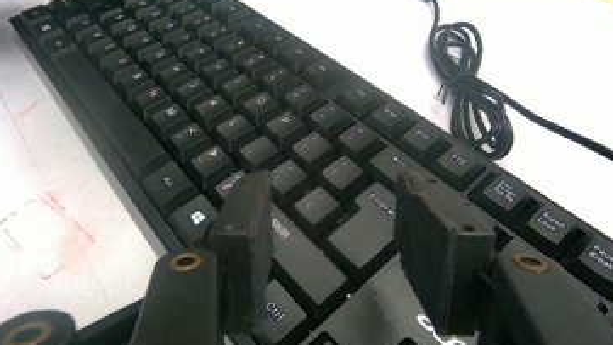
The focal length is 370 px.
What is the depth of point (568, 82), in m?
0.227
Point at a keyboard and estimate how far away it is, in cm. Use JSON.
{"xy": [208, 101], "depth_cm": 18.3}
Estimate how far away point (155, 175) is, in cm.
15.7
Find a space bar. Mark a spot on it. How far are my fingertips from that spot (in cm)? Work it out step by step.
Where the fingertips would meet: pixel (330, 201), depth ~ 11.2 cm
Space bar: pixel (141, 152), depth ~ 16.7 cm
Forward = object depth - fingertip depth = 16.7 - 11.2 = 5.5 cm
Right of the fingertips ~ -8.1 cm
Down from the fingertips ~ -1.9 cm
Straight-line distance = sqrt(forward**2 + right**2 + down**2) = sqrt(5.5**2 + (-8.1)**2 + (-1.9)**2) = 10.0 cm
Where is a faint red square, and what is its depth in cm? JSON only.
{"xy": [41, 233], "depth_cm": 16.2}
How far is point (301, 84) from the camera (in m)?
0.192
